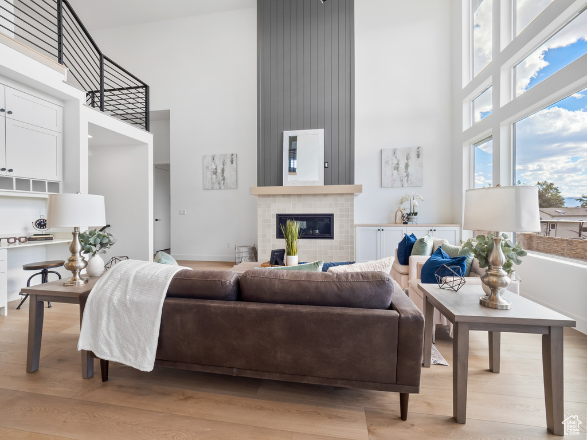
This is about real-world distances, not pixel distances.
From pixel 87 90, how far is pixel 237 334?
714 centimetres

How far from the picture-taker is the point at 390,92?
5297 millimetres

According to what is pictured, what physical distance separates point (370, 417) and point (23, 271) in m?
4.33

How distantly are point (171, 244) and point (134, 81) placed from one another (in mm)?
3664

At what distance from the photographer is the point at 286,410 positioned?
1465 mm

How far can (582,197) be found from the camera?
254 centimetres

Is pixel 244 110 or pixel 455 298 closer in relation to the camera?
pixel 455 298

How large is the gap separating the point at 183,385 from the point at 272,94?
4831 mm

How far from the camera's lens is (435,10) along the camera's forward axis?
202 inches

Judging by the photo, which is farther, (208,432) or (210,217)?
(210,217)

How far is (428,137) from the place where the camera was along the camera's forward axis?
5227 mm

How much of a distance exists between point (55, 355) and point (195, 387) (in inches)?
48.0

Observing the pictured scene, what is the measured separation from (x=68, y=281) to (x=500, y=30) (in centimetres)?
524

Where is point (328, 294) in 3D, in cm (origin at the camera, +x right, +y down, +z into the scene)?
(18, 38, 143)

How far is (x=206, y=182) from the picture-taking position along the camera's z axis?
5.98 m

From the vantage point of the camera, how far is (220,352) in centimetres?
149

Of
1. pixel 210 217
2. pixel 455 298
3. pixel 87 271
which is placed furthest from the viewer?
pixel 210 217

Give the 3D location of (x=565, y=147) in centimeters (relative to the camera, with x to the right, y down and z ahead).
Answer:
(261, -70, 270)

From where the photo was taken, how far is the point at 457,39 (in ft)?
16.0

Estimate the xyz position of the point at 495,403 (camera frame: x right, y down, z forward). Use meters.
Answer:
(1.09, 0.99, 1.52)

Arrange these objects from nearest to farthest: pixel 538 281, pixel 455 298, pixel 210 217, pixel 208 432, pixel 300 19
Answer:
pixel 208 432, pixel 455 298, pixel 538 281, pixel 300 19, pixel 210 217

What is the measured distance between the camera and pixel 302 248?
5.12 meters

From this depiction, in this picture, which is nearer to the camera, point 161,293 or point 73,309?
point 161,293
